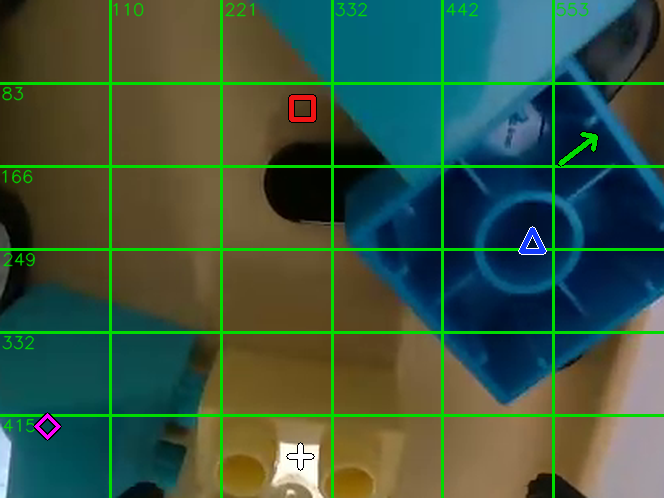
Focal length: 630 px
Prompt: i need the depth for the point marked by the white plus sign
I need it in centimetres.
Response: 9.6cm.

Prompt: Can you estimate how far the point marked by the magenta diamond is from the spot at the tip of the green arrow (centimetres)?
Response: 8.2cm.

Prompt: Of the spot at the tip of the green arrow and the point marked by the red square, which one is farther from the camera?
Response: The point marked by the red square.

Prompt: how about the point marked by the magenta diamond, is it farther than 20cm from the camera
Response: Nope.

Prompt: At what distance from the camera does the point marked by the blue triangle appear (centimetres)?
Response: 8.1cm.

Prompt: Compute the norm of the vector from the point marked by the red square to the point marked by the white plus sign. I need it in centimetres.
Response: 5.4cm.

